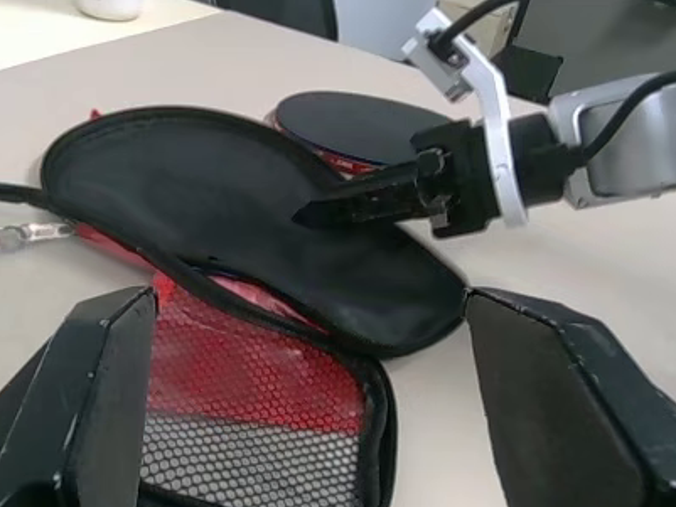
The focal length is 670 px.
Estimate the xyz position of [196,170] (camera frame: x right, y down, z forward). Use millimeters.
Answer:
(-98, -57, 449)

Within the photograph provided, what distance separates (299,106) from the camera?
0.58m

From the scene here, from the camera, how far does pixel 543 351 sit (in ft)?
0.27

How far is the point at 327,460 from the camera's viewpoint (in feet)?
0.87

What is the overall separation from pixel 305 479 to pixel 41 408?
20.5 cm

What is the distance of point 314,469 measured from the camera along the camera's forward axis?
260mm

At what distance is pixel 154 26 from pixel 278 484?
0.66 meters

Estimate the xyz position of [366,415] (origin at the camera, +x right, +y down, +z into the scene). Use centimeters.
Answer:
(1.2, 7.0, 28.9)

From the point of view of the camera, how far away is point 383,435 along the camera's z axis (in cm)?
28.1

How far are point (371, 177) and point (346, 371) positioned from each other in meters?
0.13

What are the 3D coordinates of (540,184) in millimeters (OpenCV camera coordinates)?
(101, -35, 350)

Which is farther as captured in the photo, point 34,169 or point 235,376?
point 34,169

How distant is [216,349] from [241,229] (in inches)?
4.46

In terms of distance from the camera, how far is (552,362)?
7.9cm

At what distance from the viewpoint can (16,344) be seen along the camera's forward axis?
10.96 inches

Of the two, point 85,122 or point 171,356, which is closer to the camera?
point 171,356

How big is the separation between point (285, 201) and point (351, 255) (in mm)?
69

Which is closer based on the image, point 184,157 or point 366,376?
point 366,376

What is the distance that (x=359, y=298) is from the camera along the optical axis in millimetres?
364

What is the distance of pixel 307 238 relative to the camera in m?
0.40

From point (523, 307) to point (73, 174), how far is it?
1.232 ft
